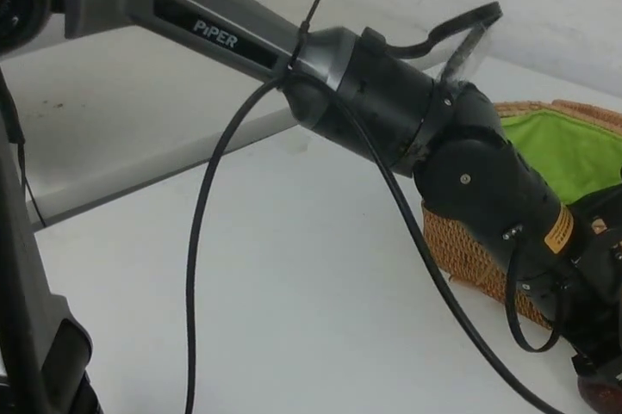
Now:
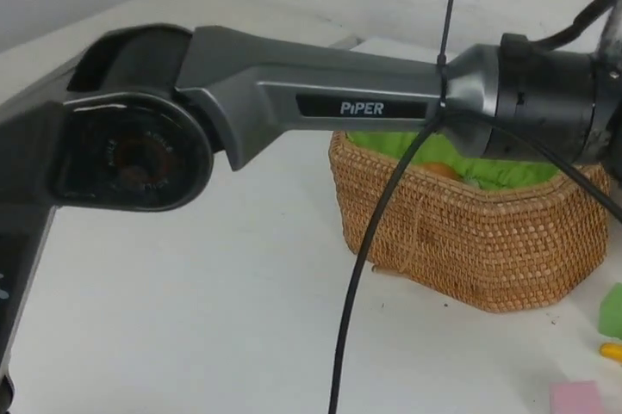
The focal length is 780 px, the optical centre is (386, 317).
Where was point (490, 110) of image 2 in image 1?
moved
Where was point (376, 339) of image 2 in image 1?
[445, 348]
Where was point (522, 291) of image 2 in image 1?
hidden
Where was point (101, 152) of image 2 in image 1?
moved
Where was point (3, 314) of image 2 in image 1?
moved
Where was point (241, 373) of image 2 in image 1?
[309, 364]
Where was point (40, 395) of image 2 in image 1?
[114, 361]
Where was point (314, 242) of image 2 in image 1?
[392, 245]
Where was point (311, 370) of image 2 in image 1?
[378, 370]
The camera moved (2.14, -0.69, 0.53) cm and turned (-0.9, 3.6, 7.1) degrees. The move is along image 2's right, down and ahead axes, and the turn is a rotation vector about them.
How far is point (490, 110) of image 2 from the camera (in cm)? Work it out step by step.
Match in image 1: it moved, so can't triangulate
Estimated depth ≈ 39.7 cm
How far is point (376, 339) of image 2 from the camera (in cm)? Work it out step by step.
Match in image 1: (445, 348)
Lens distortion: small
Without the rotation = (445, 348) rotated by (0.9, -3.6, -7.1) degrees = (399, 331)
Disparity in x = 399 - 376 = 23 px
Pixels from centre = 399 - 386 = 13 px
Depth = (focal length · move right - pixels from centre · move ahead) / disparity = (780 · 2.14 - 13 · 0.53) / 23 = (1669.2 - 6.89) / 23 = 1662.31 / 23 = 72.3 cm
